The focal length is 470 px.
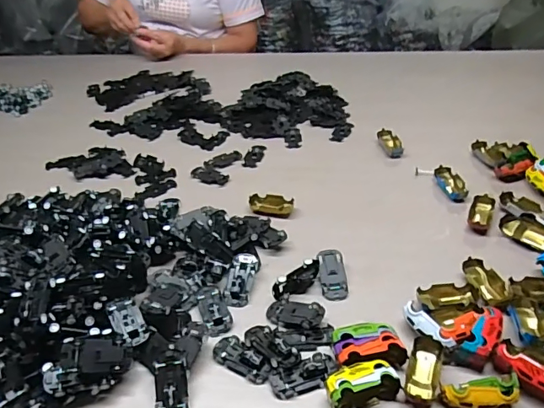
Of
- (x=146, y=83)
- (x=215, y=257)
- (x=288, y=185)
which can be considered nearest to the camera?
(x=215, y=257)

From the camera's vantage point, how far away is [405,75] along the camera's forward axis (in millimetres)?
1003

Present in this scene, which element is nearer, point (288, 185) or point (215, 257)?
point (215, 257)

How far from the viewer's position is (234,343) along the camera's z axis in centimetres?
48.5

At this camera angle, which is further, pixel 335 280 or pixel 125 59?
pixel 125 59

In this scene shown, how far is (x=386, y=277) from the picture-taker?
0.560m

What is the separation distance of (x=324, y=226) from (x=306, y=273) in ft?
0.380

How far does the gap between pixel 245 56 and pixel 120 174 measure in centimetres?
53.8

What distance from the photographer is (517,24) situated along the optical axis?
1.766 meters

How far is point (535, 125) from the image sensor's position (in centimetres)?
82.8

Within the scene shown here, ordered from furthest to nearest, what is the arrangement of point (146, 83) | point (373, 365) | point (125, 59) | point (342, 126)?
point (125, 59)
point (146, 83)
point (342, 126)
point (373, 365)

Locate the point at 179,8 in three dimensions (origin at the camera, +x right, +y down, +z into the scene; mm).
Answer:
(-248, -524, 1253)

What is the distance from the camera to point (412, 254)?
591 millimetres

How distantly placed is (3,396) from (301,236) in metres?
0.370

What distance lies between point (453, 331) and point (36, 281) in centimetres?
41.9

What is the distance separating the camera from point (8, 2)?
2.372 meters

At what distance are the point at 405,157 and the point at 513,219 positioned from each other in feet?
0.663

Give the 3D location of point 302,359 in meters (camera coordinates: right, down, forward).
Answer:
(0.030, 0.154, 0.462)

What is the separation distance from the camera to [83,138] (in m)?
0.883

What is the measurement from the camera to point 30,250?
53.1 centimetres

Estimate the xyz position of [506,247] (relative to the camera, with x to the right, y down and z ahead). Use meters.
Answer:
(0.292, 0.054, 0.585)

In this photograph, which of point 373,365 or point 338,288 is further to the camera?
point 338,288

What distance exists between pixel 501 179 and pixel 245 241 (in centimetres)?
39.1
